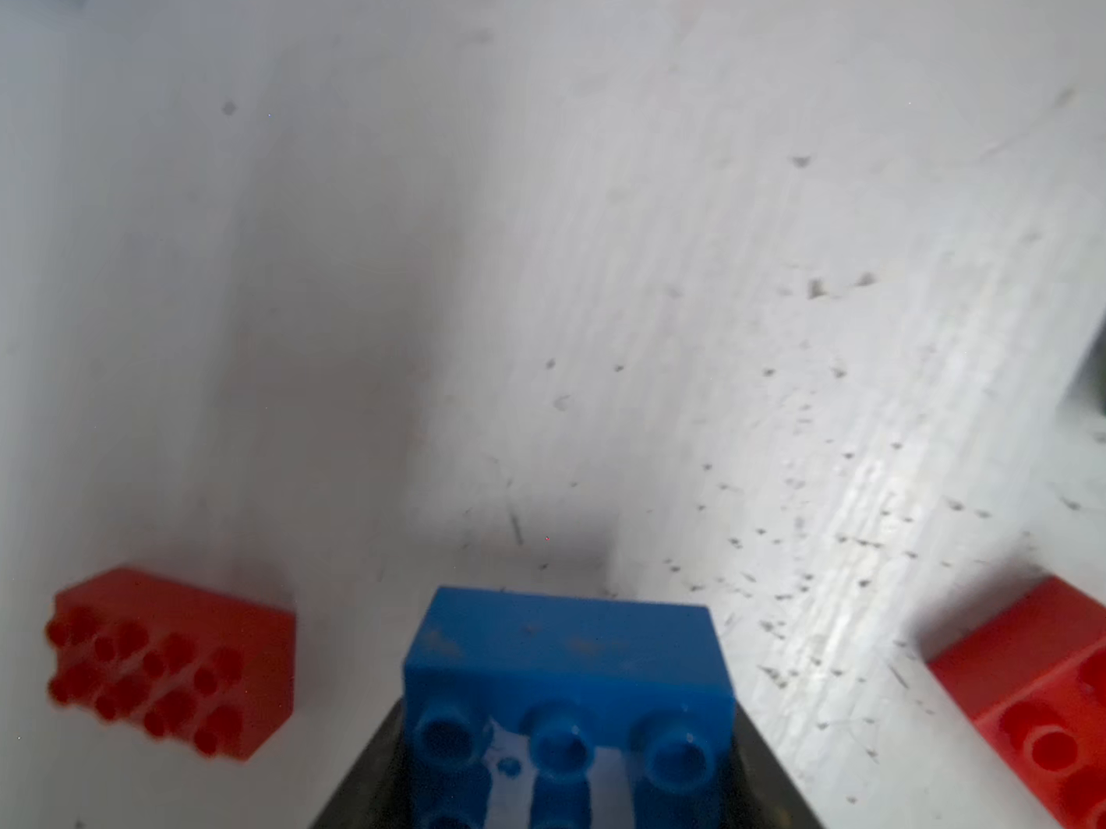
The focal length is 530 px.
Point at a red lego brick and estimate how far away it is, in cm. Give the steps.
Location: (178, 657)
Opposite edges: (46, 627), (293, 697)
Span in pixels = √((293 − 46)² + (697 − 627)²) = 257 px
True span ≈ 6.9 cm
Distance from the camera = focal length × true span / span in pixels = 530 × 6.9 / 257 = 14.2 cm
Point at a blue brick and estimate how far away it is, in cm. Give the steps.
Location: (568, 700)
Opposite edges: (406, 721), (730, 746)
Span in pixels = √((730 − 406)² + (746 − 721)²) = 325 px
True span ≈ 4.6 cm
Distance from the camera = focal length × true span / span in pixels = 530 × 4.6 / 325 = 7.5 cm
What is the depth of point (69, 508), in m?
0.167
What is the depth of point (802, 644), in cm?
12.2
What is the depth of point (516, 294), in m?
0.126
